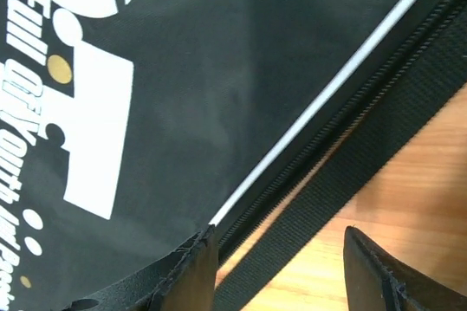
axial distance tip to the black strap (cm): 3
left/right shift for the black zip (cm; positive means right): 2
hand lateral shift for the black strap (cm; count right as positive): 5
